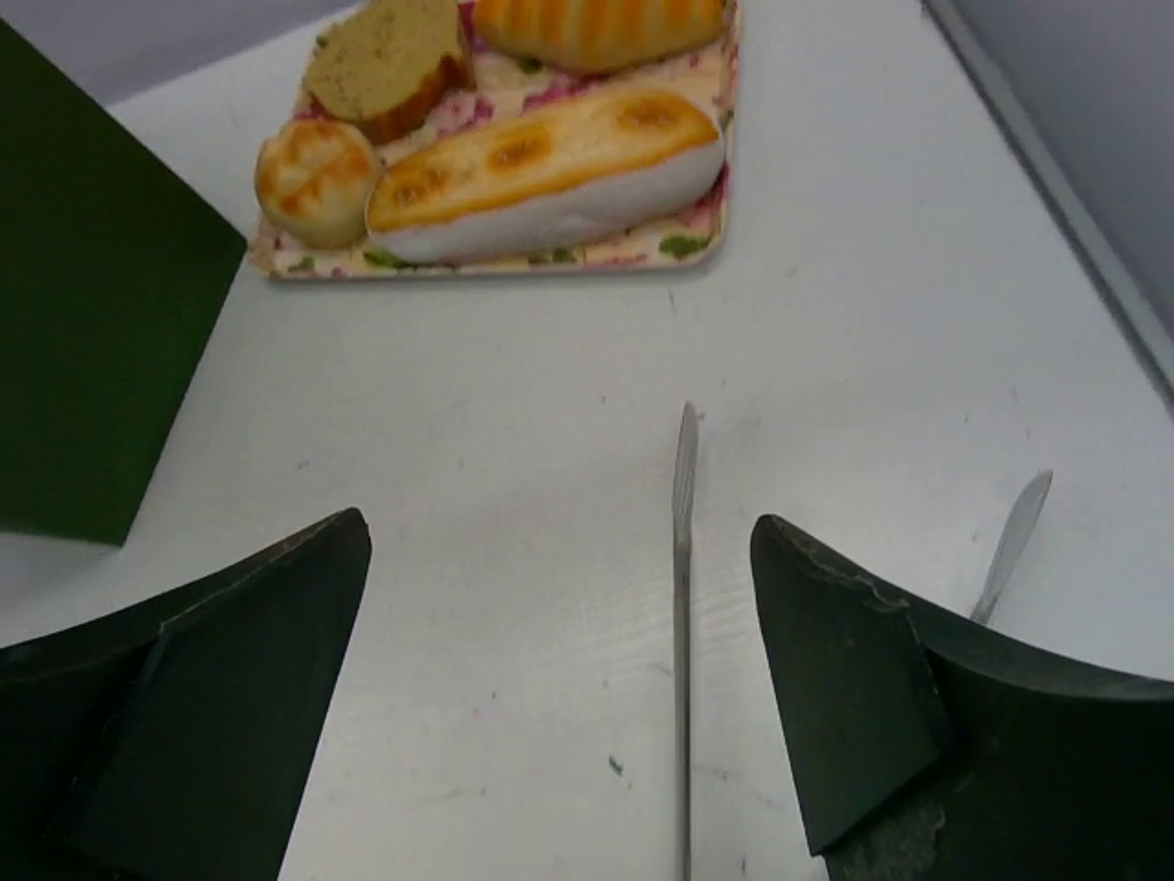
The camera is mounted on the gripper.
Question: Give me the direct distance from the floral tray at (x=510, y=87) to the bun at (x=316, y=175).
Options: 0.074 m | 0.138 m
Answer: 0.138 m

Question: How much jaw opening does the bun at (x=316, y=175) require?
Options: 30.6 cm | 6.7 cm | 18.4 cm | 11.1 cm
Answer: 6.7 cm

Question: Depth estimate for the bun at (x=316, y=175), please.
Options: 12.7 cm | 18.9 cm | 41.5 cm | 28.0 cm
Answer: 41.5 cm

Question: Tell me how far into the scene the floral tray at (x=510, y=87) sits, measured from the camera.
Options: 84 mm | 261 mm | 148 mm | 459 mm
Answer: 459 mm

